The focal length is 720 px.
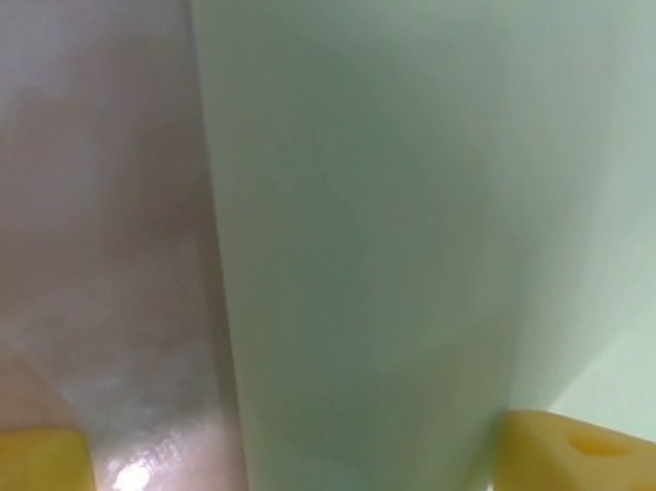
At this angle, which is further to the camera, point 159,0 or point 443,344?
point 443,344

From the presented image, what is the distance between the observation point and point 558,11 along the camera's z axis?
0.09 metres

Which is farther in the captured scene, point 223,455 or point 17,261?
point 223,455

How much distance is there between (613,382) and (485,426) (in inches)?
0.95

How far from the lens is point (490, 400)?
0.341 feet

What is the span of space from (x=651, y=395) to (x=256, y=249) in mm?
75

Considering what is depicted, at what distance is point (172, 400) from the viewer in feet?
0.28

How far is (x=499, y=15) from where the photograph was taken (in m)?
0.08

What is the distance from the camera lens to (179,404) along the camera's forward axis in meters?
0.09

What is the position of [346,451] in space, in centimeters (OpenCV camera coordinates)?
(0.2, 2.6, 9.6)

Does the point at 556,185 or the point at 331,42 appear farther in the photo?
the point at 556,185

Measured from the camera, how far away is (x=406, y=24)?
7.7 cm

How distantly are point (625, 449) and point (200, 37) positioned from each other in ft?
0.21

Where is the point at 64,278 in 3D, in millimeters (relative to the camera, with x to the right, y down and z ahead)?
(-28, 3, 75)

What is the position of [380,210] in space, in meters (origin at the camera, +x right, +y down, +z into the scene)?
(0.006, -0.004, 0.084)

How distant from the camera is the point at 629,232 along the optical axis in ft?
0.34

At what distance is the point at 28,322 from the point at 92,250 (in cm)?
1.0

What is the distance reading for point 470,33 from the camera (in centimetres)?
8.2

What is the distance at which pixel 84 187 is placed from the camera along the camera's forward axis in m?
0.07
